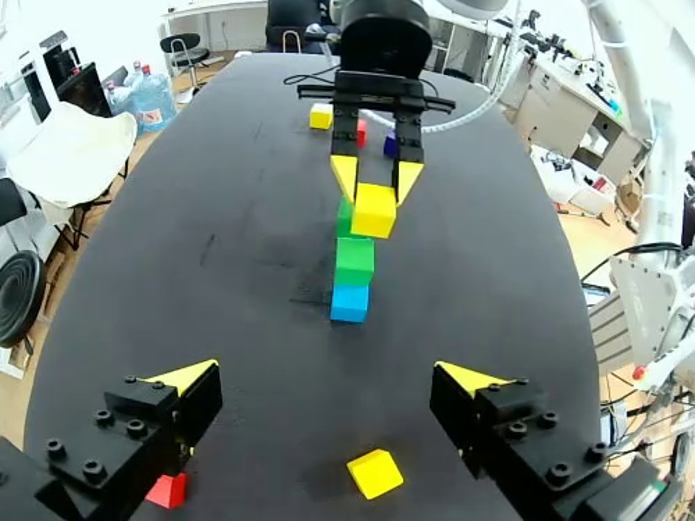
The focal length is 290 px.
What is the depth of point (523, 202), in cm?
37.8
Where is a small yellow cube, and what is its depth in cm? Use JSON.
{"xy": [321, 113], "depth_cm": 40.6}
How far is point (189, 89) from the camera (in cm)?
203.3
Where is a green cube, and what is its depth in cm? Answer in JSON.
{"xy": [353, 249], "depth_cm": 24.0}
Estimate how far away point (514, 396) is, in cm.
6.3
